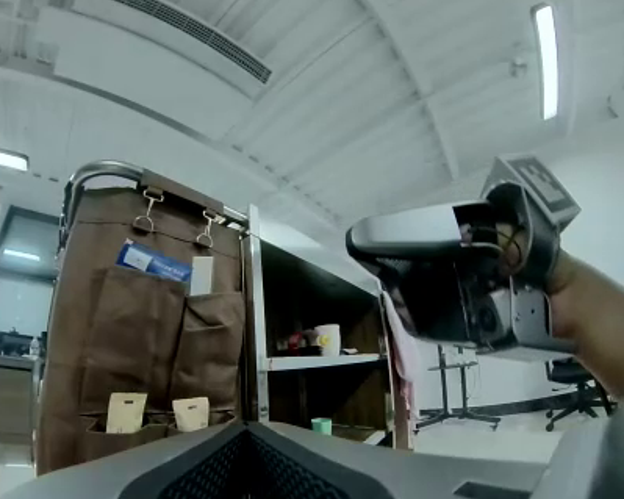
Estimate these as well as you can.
Which object lies further away from the lens, pixel (437, 116) or the organizer @ (127, 362)?
pixel (437, 116)
Which object lies further away from the lens, pixel (240, 262) or pixel (393, 344)?
pixel (393, 344)
Which object lies further away from the lens, pixel (329, 91) or pixel (460, 197)?
pixel (460, 197)
